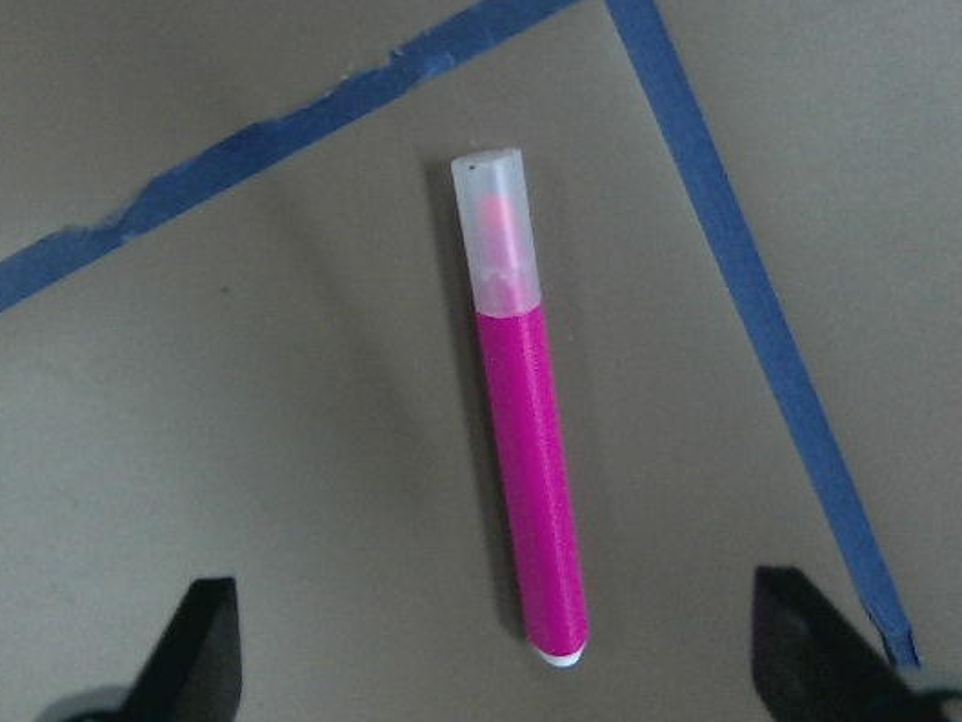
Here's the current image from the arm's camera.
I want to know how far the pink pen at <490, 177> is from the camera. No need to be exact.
0.18 m.
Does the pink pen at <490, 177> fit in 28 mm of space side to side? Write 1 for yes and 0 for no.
1
